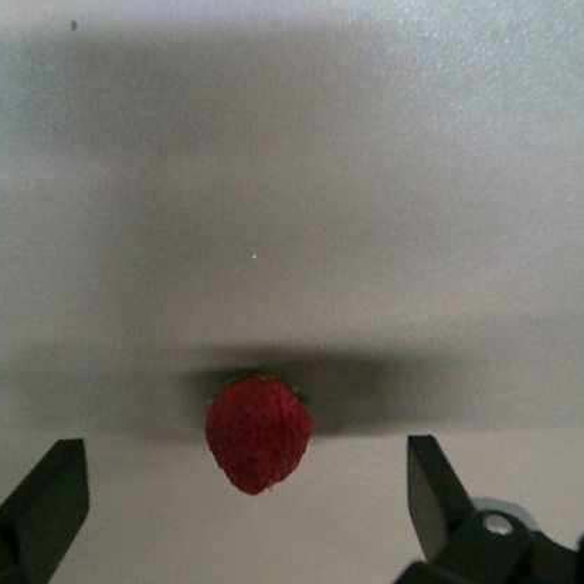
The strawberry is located 15 millimeters from the end effector's fingertips.
